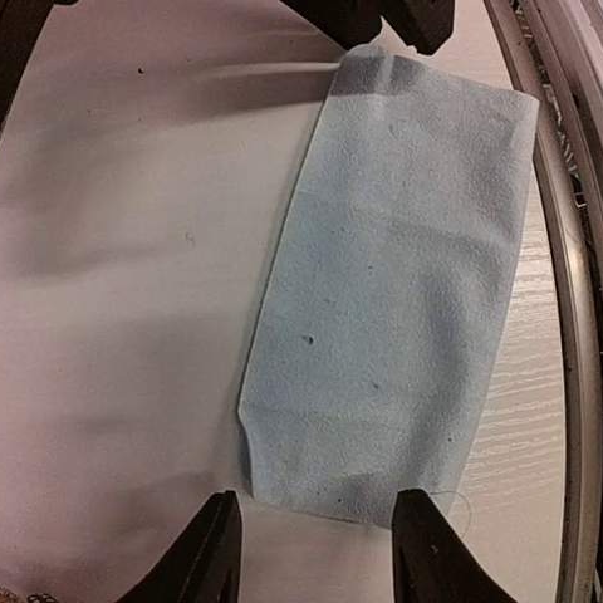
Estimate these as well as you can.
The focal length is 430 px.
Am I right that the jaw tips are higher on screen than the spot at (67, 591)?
Yes

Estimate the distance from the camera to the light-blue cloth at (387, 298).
~119 millimetres

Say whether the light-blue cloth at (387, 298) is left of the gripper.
No

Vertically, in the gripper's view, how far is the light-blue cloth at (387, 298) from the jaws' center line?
Up 36 millimetres

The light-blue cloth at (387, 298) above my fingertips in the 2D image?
Yes

